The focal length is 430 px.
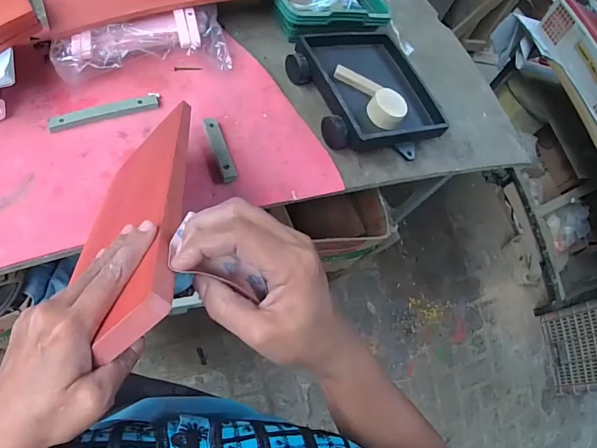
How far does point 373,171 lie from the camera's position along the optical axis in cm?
71.6

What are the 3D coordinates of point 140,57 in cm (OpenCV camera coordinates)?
(-24.4, -29.2, 65.0)

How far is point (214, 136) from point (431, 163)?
1.320 feet

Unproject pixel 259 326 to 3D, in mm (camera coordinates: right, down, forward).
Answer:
(-21, 57, 235)

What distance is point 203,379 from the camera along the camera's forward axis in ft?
3.816

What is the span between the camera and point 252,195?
2.052 feet

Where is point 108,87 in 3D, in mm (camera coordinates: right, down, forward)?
(-294, -237, 633)

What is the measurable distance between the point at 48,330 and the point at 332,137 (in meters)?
0.566

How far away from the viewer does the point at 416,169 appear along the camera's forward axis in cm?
75.5

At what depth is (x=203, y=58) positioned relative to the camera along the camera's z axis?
68.5 cm

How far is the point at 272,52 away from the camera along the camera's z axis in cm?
75.4

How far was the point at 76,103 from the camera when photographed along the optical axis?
24.00 inches

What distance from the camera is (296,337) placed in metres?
0.240

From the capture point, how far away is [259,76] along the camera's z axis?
2.327ft

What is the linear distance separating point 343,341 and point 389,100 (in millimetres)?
519

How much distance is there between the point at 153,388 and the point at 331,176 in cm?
42.0
